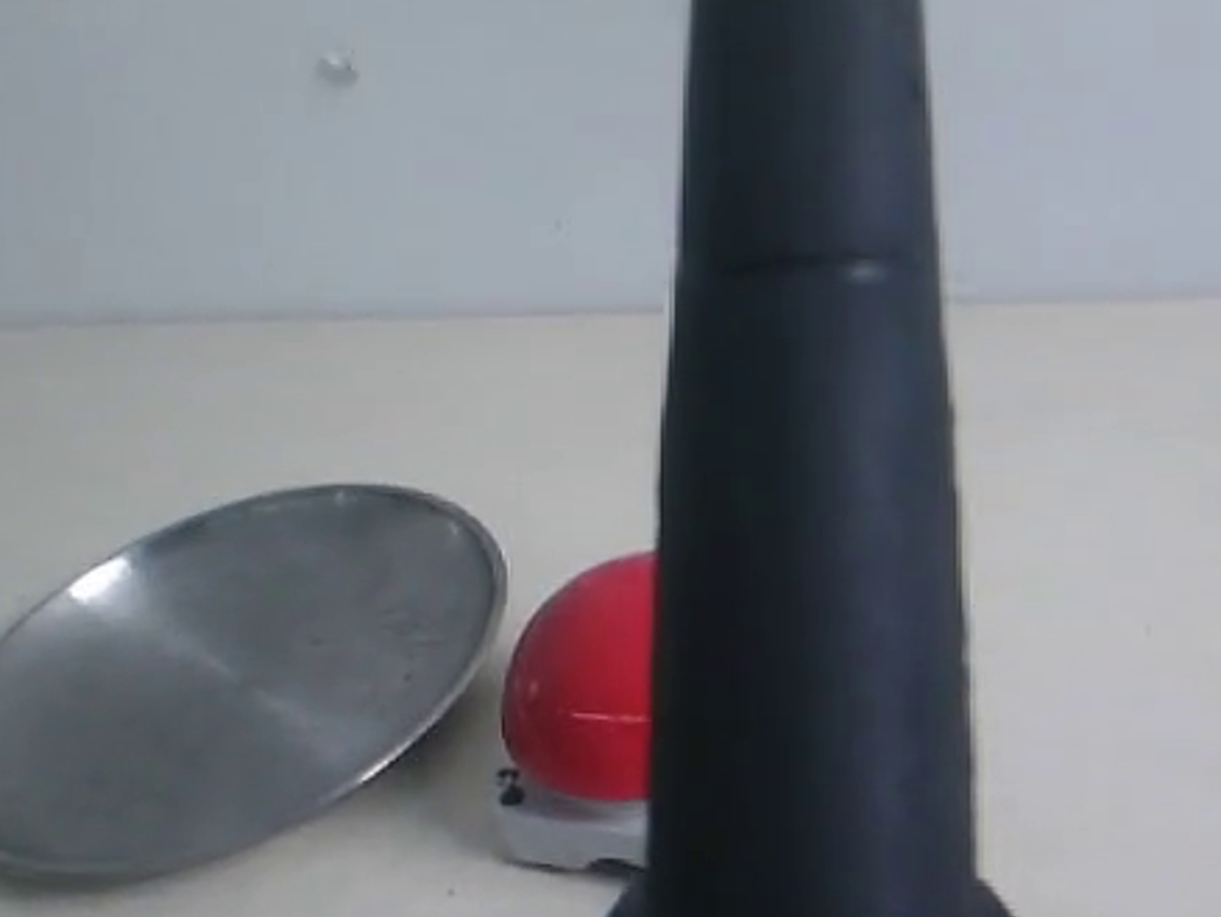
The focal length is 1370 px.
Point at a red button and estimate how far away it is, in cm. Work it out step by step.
Location: (578, 678)
Edge pixels: (574, 794), (580, 574)
Apparent size = √((580 − 574)² + (794 − 574)²) = 220 px
Real size ≈ 6.2 cm
Depth = focal length × real size / apparent size = 1370 × 6.2 / 220 = 38.6 cm
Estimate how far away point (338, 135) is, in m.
0.64
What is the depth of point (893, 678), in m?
0.08
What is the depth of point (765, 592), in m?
0.08
